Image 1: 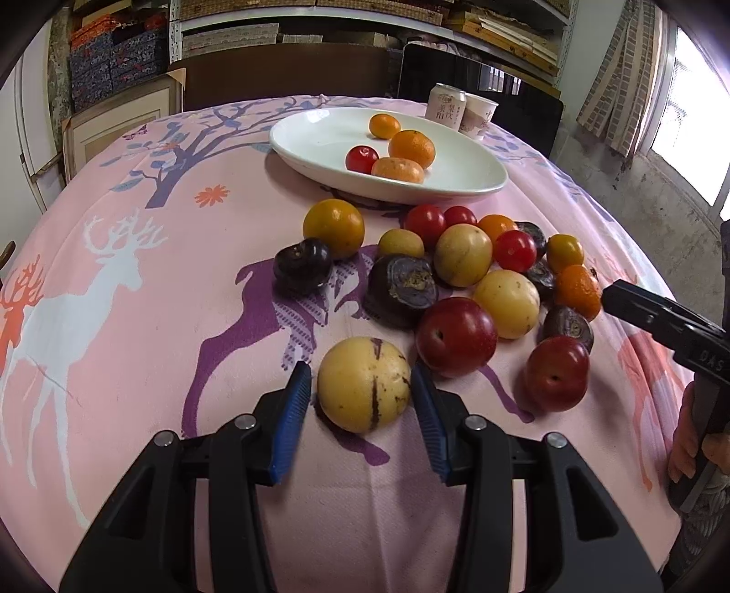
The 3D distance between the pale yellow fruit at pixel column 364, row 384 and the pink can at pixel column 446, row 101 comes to forty-seven centimetres.
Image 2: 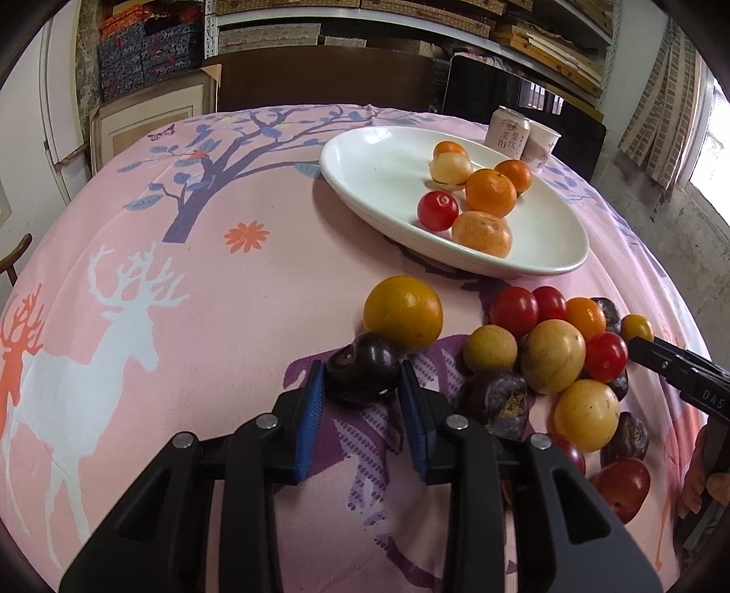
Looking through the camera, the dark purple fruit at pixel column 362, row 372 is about eleven centimetres away.
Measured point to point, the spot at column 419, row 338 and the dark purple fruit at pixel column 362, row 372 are three centimetres apart.
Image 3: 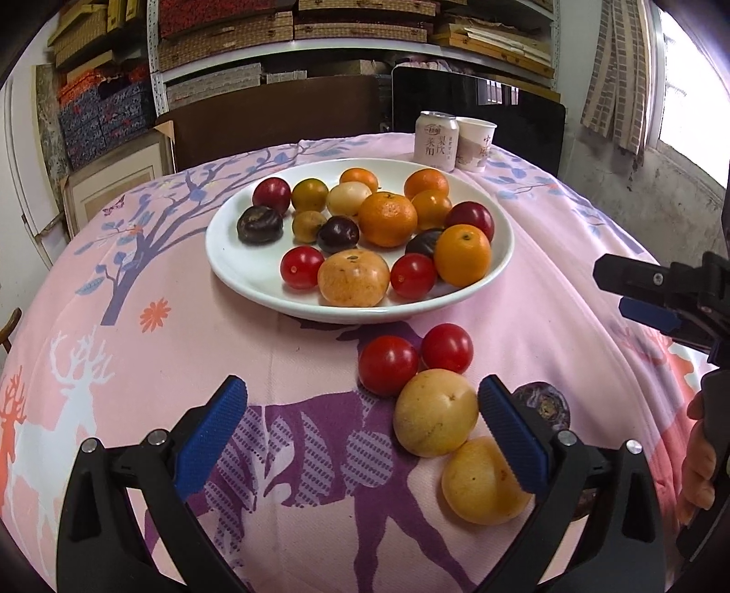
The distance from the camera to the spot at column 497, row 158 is forty-three centimetres.
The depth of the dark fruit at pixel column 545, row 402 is eleven centimetres.
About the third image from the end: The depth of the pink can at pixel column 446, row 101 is thirty-seven centimetres.
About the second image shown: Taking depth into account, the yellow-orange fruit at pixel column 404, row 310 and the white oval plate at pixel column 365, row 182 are sixteen centimetres apart.
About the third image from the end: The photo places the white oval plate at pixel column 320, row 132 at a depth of thirty centimetres.
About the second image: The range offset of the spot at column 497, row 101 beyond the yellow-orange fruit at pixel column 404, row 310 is one hundred seventy-six centimetres.
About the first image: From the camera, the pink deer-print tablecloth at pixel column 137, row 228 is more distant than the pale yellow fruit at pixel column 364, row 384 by eight centimetres.
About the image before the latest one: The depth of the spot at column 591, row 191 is thirty-five centimetres.
